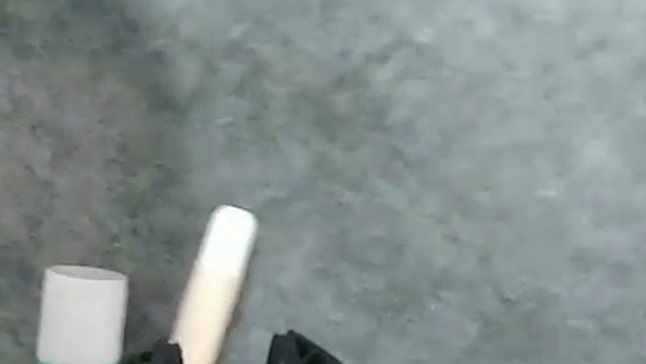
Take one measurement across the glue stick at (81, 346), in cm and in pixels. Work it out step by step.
Actual span: about 2.0 cm
Endpoints: (37, 343), (121, 350)
Apparent span = sqrt((121 - 37)^2 + (350 - 343)^2) = 84 px
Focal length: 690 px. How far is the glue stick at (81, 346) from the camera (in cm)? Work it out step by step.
Distance from the camera = focal length * actual span / apparent span = 690 * 2.0 / 84 = 16.4 cm
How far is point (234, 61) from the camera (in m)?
0.173
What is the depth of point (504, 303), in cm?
17.9
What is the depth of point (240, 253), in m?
0.173
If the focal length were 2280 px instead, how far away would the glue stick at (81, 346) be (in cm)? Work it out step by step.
Distance from the camera = focal length * actual span / apparent span = 2280 * 2.0 / 84 = 54.3 cm
